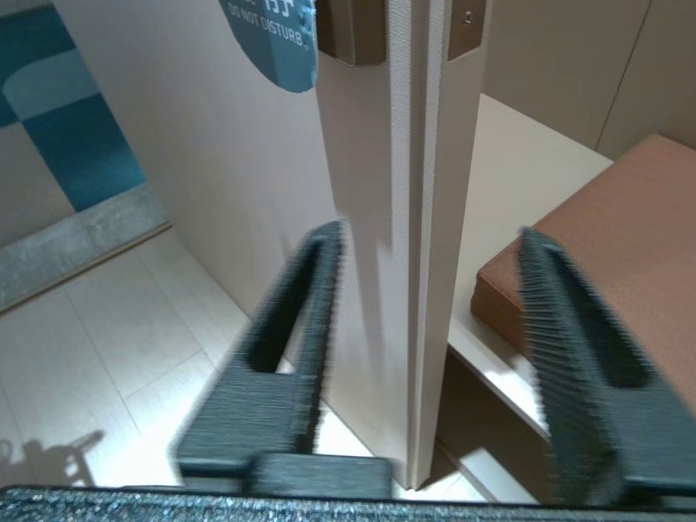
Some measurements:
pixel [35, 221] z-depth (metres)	1.395
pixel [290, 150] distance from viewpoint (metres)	0.432
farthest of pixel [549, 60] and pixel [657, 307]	pixel [549, 60]
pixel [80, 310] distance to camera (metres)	1.216
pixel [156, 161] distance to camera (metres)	0.955
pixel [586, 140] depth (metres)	0.825
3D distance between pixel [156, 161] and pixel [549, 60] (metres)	0.767
